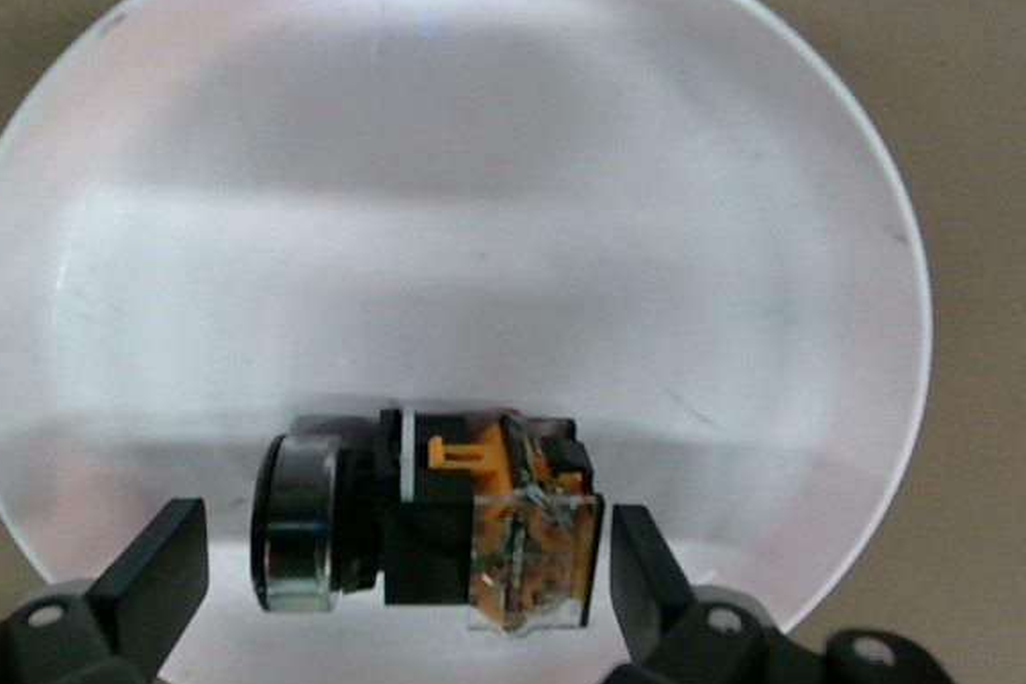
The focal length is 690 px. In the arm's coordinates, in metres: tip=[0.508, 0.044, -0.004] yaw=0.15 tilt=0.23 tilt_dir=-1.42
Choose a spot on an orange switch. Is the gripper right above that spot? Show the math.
Orange switch: pixel (421, 526)
Spot straight below the gripper: (415, 520)
Offset right in the image ≈ 0.003 m
Offset up in the image ≈ 0.024 m
Image right, in the arm's axes = (cos(yaw), sin(yaw)) = (cos(0.15), sin(0.15)) = (0.989, 0.149)
Image up, in the arm's axes = (-sin(yaw), cos(yaw)) = (-0.149, 0.989)
Move = offset right × image right + offset up × image up = 0.003 × (0.989, 0.149) + 0.024 × (-0.149, 0.989) = (-0.001, 0.024) m
Target = tip + move = (0.508, 0.044) + (-0.001, 0.024) = (0.507, 0.068) m
Distance to move = √((-0.001)² + 0.024²) = 0.024 m
Lined up (within 0.02 m)? 0.024 ≥ 0.02, so no
